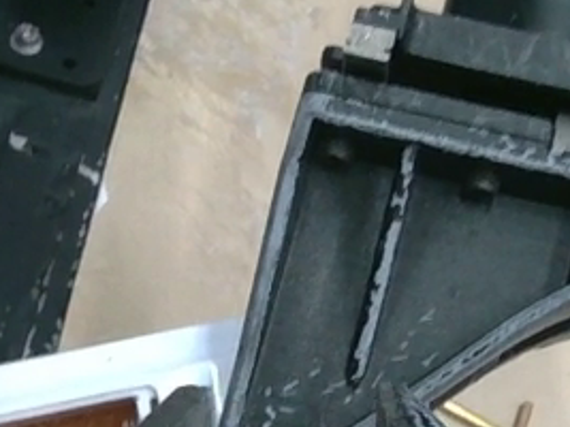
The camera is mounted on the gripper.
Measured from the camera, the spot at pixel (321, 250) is 187 mm away.
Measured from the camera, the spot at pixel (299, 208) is 187 mm away.
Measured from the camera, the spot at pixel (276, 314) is 185 mm away.
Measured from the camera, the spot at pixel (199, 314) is 356 mm away.
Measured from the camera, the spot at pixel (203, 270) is 368 mm away.
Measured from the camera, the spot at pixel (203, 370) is 193 mm away.
